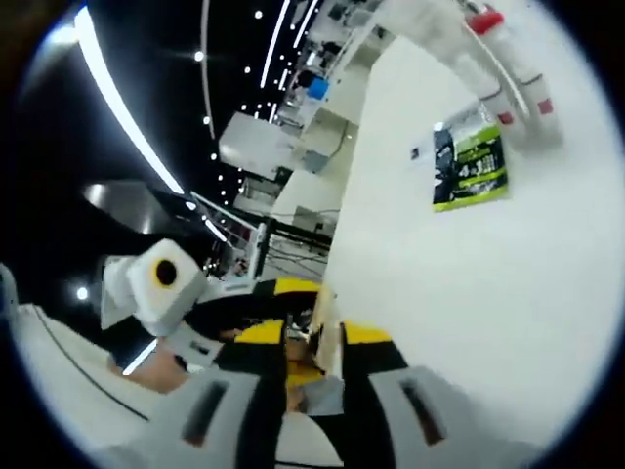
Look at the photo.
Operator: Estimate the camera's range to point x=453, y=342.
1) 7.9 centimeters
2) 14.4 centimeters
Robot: 2)
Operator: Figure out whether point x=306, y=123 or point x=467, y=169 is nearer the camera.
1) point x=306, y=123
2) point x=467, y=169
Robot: 2)
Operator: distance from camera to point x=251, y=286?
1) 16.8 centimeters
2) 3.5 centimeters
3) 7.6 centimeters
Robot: 1)
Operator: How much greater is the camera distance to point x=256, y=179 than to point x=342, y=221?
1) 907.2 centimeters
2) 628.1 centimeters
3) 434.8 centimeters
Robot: 3)
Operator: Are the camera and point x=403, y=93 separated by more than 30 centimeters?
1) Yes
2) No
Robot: 1)
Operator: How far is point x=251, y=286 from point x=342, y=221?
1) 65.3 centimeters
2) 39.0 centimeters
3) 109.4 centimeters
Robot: 2)
